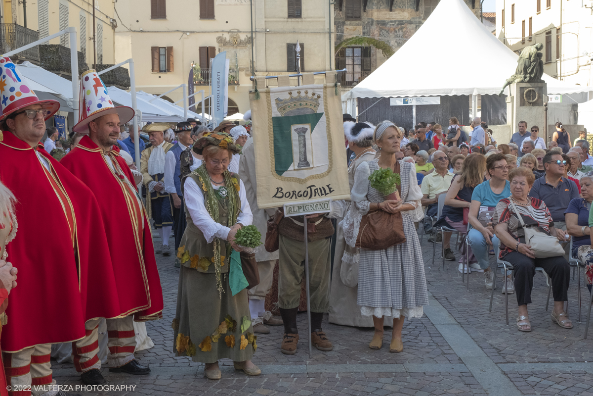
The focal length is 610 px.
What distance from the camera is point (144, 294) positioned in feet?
14.4

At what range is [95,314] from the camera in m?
4.07

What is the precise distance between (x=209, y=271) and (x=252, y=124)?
1.17 meters

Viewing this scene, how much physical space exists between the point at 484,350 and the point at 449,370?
0.56m

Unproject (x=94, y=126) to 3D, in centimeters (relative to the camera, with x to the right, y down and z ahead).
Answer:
(-145, -51, 441)

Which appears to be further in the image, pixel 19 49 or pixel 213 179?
pixel 19 49

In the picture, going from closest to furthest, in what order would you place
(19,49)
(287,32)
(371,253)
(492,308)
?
(371,253), (492,308), (19,49), (287,32)

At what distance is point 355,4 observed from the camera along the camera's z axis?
40.8 meters

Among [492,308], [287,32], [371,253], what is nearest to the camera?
[371,253]

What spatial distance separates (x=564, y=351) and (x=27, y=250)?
3.99 m

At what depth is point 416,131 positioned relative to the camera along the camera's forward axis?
17.5 meters

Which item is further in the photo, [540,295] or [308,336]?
[540,295]

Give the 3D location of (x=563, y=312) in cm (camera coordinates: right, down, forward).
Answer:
(239, 102, 550)

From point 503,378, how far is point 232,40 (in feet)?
121

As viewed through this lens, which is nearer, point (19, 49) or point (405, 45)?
point (19, 49)

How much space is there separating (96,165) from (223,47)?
3626cm

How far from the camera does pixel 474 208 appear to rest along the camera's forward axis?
702 centimetres

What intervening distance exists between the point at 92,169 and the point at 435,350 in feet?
9.82

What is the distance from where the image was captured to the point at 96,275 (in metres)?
4.07

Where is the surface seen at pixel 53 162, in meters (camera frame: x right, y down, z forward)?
(-1.55, -0.22, 3.91)

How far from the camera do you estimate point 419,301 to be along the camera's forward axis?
4.82 m

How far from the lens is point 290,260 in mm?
4828

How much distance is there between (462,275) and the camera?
7641 millimetres
